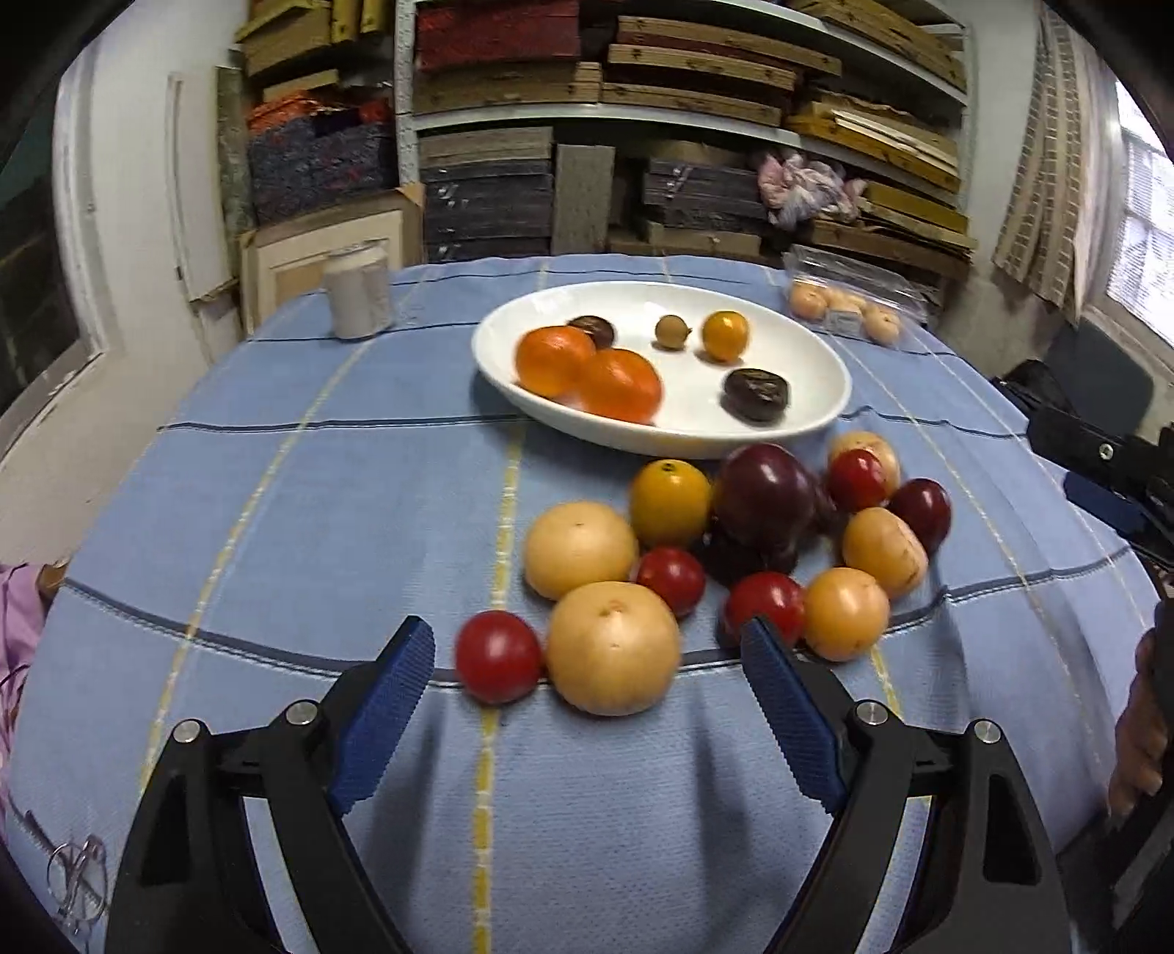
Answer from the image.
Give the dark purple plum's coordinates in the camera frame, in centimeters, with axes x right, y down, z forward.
(6.3, -0.4, 15.1)
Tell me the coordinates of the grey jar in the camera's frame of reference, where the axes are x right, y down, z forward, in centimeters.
(-21.0, -18.7, 34.0)
